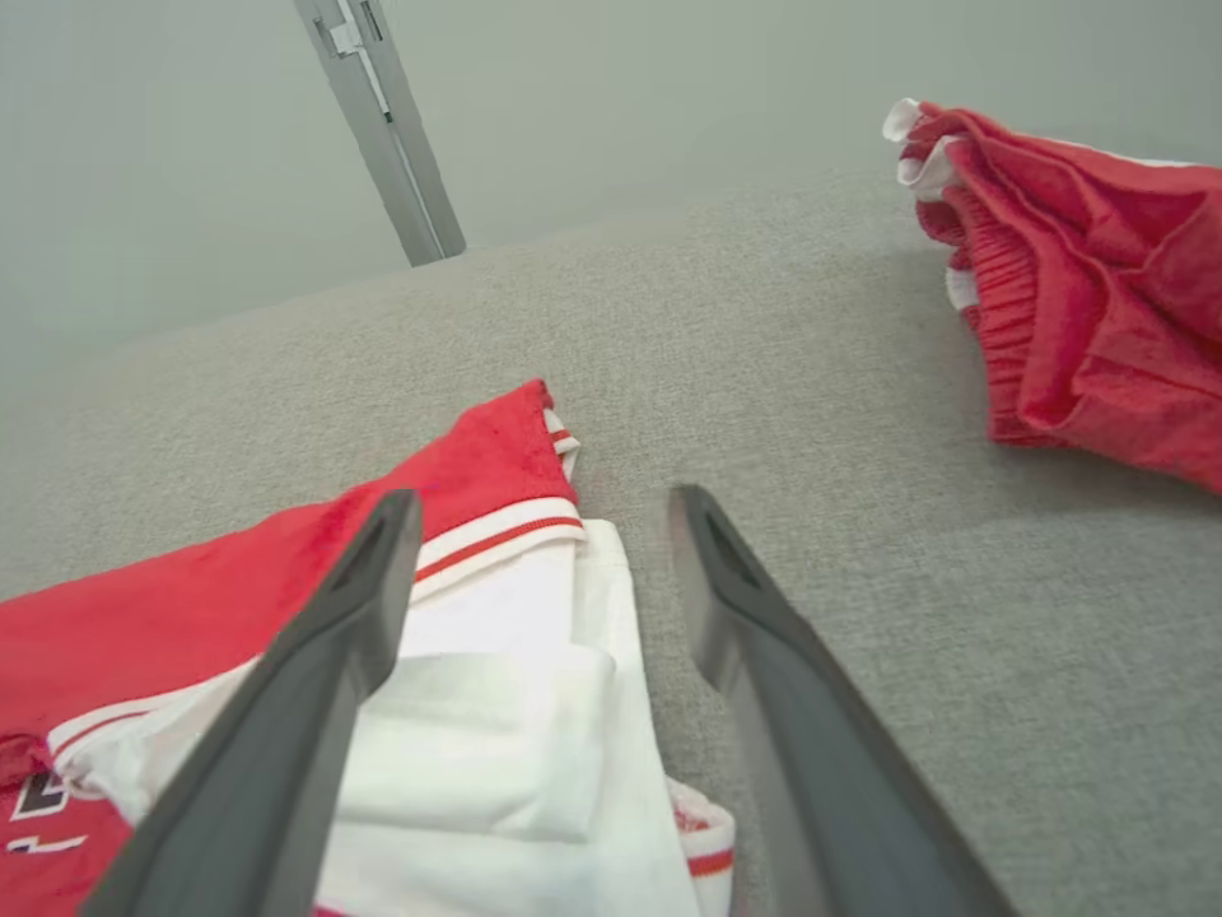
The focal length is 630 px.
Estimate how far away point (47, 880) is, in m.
0.163
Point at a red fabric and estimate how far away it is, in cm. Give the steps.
Location: (1152, 320)
Opposite edges: (1095, 451), (1155, 167)
Size in pixels = sqrt((1155 - 1095)^2 + (451 - 167)^2) = 290 px
Real size ≈ 6.8 cm
Depth = focal length * real size / size in pixels = 630 * 6.8 / 290 = 14.8 cm
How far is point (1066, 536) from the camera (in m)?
0.166
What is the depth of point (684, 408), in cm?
23.7
